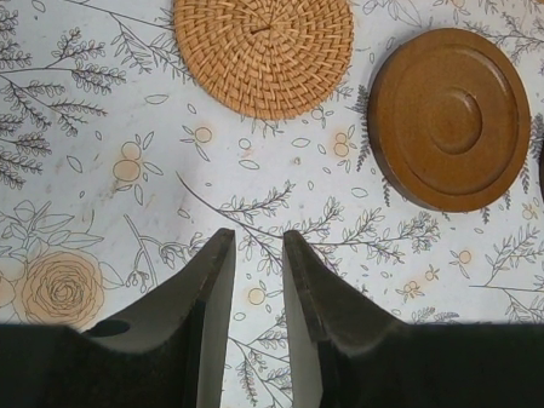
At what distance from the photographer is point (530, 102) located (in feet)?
1.001

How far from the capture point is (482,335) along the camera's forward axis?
0.035m

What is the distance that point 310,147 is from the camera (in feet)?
0.850

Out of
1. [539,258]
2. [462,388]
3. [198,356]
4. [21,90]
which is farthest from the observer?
[539,258]

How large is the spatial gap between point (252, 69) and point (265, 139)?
0.037 meters

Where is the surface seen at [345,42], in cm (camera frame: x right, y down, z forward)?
(4.1, -8.9, 25.7)

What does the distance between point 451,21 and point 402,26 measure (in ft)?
0.116

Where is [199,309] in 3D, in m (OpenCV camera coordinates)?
(-0.013, 0.019, 0.086)

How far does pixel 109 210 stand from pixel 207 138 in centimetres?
6.0

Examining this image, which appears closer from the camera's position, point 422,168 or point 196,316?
point 196,316

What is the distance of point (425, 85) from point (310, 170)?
86mm

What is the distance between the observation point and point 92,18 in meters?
0.222

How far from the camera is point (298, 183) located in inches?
10.15

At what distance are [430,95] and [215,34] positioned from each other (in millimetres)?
129

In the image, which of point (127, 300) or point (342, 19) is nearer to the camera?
point (127, 300)

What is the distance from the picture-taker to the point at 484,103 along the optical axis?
0.932 ft

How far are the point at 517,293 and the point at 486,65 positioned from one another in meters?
0.147

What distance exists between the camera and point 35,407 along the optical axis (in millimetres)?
32

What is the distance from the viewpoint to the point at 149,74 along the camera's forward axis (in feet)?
0.760

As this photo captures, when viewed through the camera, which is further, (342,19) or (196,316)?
(342,19)

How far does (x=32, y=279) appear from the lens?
219 mm

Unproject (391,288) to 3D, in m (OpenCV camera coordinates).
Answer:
(0.070, 0.049, 0.278)

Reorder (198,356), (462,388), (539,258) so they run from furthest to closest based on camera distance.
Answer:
1. (539,258)
2. (198,356)
3. (462,388)
